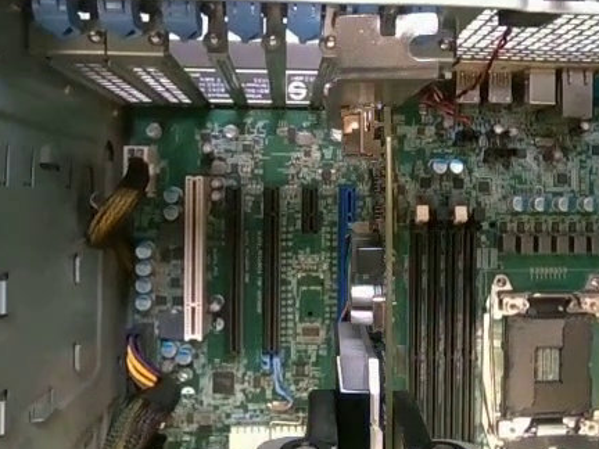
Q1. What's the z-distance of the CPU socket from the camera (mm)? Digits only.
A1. 308

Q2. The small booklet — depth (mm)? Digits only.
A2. Small booklet not found.

